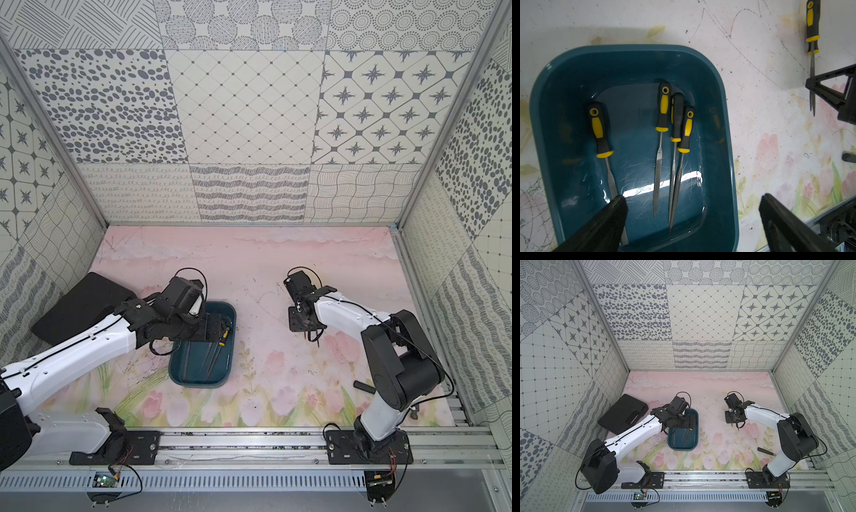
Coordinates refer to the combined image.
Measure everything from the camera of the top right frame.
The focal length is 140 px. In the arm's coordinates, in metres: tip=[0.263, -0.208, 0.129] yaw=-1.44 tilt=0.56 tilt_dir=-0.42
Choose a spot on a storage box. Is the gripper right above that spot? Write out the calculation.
Storage box: at (728, 153)
Going straight down, the gripper lands at: (668, 160)
Error right in the picture: about 0.056 m
Error up in the picture: about 0.020 m
Picture right, in the arm's axes = (cos(yaw), sin(yaw)) = (cos(-1.44), sin(-1.44)) = (0.130, -0.991)
Picture up, in the arm's axes = (-sin(yaw), cos(yaw)) = (0.991, 0.130)
Move = error right * picture right + error up * picture up = 0.056 * (0.130, -0.991) + 0.020 * (0.991, 0.130) = (0.027, -0.053) m
Target = tip + move = (0.263, -0.208) + (0.027, -0.053) = (0.290, -0.261) m
Length of the move = sqrt(0.027^2 + (-0.053)^2) = 0.059 m
Lined up (within 0.02 m)? 0.059 >= 0.02, so no
